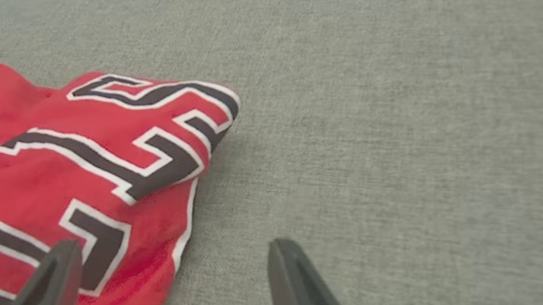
(1) Please tell me the depth of pixel (216, 102) as seen from the camera. Measure in m. A rough figure will do. Tell me briefly.
Solution: I'd estimate 0.15 m.
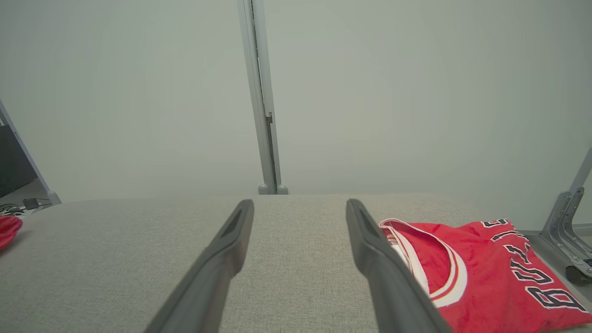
(2) Please tell me the depth of pixel (398, 42) as seen from the camera. Measure in m. A rough figure will do. Tell me briefly.
Solution: I'd estimate 0.61 m.
